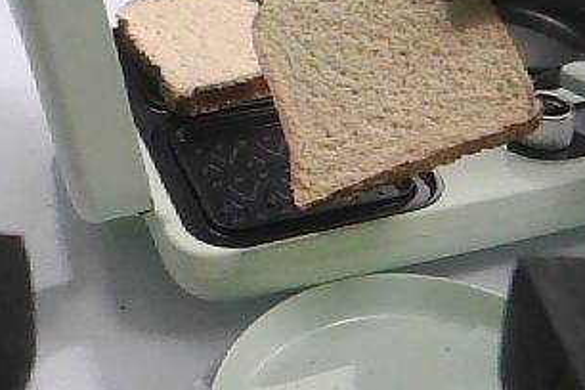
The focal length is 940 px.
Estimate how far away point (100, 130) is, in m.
0.366
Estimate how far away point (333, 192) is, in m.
0.361
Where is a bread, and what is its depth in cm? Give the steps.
Location: (398, 77)
Edge pixels: (267, 74), (489, 4)
Apparent size = √((489 - 267)² + (74 - 4)²) = 233 px
Physical size ≈ 9.4 cm
Distance = focal length · physical size / apparent size = 940 · 9.4 / 233 = 37.9 cm
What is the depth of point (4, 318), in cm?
9.6
